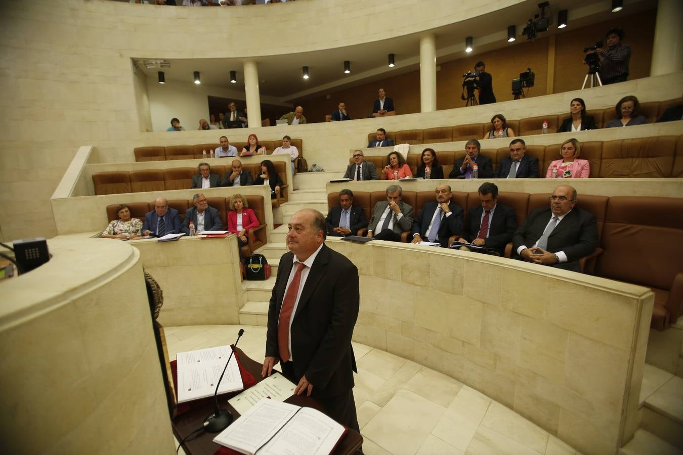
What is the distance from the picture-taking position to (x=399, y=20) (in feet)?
25.4

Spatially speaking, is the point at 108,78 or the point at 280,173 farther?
the point at 108,78

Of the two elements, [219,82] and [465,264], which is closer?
[465,264]

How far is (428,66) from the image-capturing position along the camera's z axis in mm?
7859

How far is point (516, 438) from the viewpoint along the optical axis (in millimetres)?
1975

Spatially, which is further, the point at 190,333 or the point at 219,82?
the point at 219,82

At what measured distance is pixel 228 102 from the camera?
12836mm

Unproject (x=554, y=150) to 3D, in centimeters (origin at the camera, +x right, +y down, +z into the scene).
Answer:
(256, -93, 394)

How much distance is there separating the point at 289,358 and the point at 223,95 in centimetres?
1173

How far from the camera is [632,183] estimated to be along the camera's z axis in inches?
101

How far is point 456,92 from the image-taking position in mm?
9883

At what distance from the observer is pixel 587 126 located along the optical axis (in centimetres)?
461

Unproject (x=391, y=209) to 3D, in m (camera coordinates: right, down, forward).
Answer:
(0.57, -0.21, 3.76)

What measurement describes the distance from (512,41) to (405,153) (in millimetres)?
5295

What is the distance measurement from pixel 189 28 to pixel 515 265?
9521 millimetres

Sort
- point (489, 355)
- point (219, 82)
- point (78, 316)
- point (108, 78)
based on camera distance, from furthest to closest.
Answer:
point (219, 82) → point (108, 78) → point (489, 355) → point (78, 316)

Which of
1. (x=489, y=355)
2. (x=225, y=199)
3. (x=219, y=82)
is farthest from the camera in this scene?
(x=219, y=82)

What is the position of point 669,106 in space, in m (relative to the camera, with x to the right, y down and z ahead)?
(4.18, -1.54, 4.18)

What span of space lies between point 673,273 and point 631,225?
0.39 meters

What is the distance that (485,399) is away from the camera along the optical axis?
2.32m

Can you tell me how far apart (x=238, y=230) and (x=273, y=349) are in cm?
299

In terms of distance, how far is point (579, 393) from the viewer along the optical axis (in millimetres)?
1837

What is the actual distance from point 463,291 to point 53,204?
5.43 m
